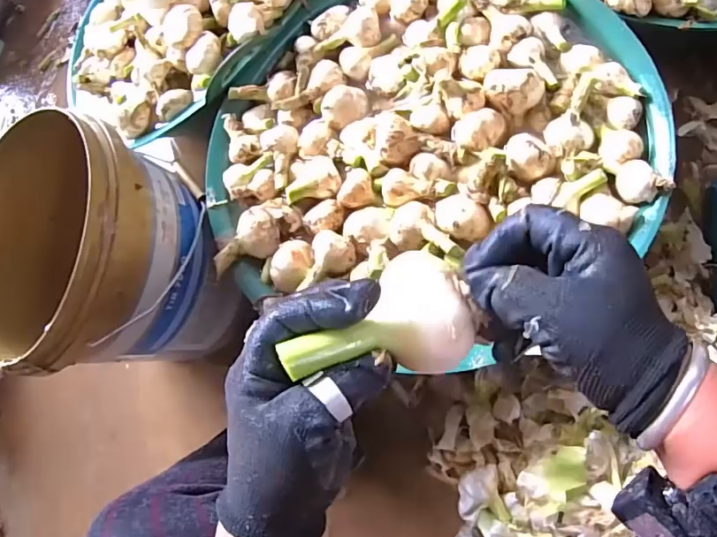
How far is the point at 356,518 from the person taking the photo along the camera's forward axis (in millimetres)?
712

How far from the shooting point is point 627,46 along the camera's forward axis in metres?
0.538

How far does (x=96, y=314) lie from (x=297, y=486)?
0.354m

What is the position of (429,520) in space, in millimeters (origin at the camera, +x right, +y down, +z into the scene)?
(91, 333, 661)

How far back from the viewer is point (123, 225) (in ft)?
1.710

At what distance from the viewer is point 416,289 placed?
276 millimetres

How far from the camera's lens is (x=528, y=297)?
0.239 meters

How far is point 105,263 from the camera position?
498mm

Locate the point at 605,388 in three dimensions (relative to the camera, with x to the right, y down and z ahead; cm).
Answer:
(11.0, 5.2, 22.1)

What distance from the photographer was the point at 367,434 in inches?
28.75

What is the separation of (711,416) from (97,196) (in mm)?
536

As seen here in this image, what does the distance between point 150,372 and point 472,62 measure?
2.262ft

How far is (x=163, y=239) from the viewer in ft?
1.966

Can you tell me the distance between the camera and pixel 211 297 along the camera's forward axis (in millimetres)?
712

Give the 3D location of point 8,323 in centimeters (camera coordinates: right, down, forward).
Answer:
(-46.6, 5.5, 61.2)

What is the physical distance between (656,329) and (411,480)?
1.782ft
